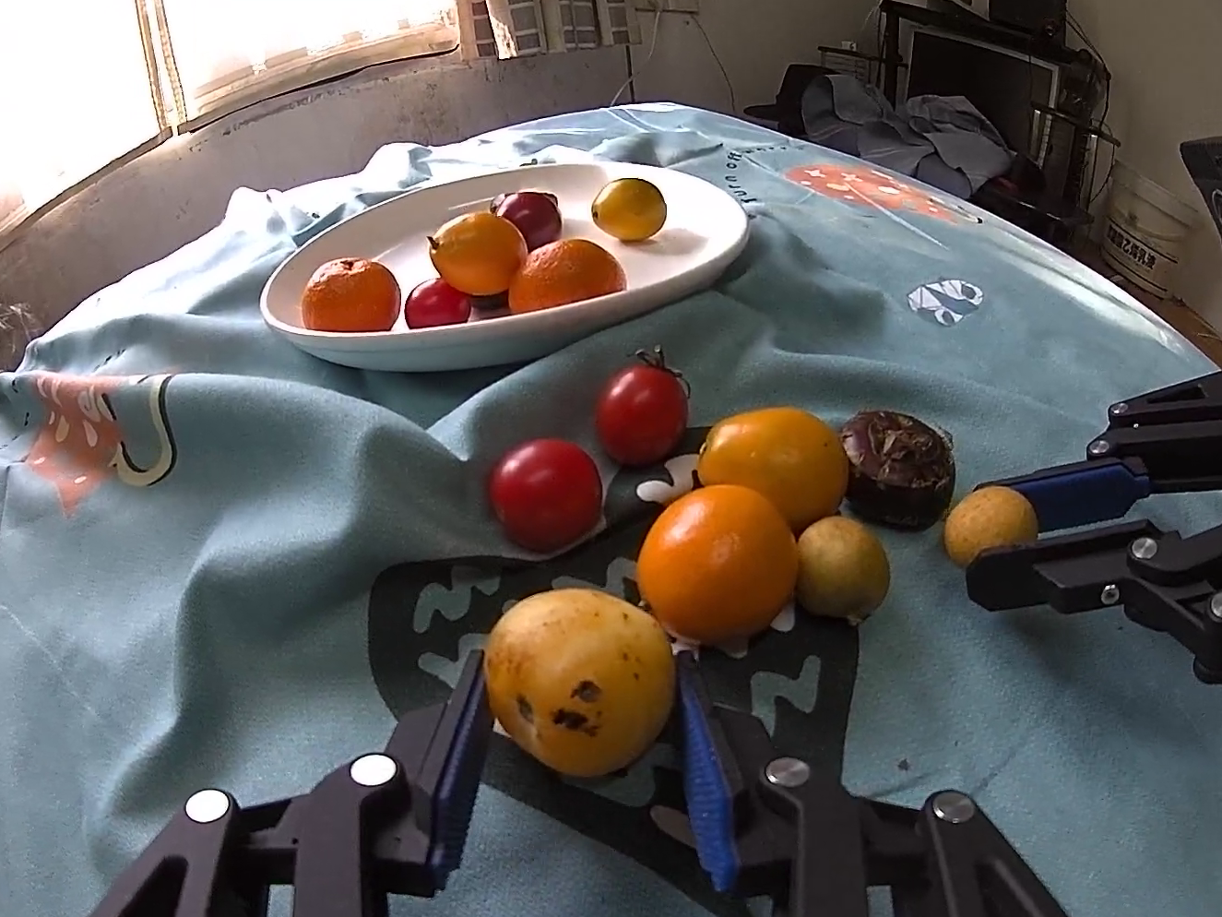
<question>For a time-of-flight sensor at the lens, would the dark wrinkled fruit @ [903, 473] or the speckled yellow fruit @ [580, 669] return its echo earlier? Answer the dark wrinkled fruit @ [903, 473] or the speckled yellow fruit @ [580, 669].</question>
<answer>The speckled yellow fruit.</answer>
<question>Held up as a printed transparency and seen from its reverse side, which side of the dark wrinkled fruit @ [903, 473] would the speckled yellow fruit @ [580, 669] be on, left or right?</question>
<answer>Right.</answer>
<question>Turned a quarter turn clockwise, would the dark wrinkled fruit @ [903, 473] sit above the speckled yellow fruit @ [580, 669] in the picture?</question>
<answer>No.</answer>
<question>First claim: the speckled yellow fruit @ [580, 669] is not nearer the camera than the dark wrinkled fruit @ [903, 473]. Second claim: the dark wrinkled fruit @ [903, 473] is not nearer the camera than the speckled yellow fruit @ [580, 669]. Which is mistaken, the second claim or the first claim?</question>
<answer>The first claim.</answer>
